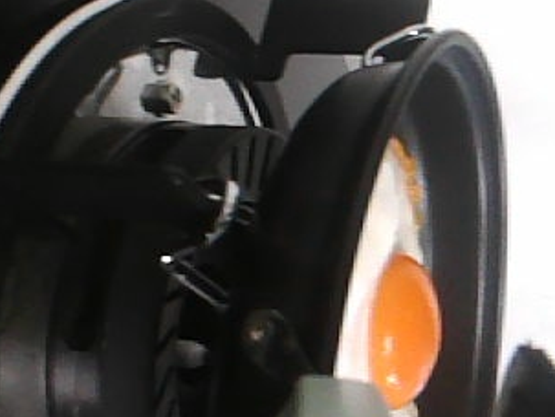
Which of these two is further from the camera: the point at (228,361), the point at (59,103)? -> the point at (59,103)
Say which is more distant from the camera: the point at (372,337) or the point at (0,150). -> the point at (372,337)
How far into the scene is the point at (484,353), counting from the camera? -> about 28.8 centimeters
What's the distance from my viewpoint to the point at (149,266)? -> about 19.9 centimeters
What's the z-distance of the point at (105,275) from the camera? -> about 19.7 centimeters
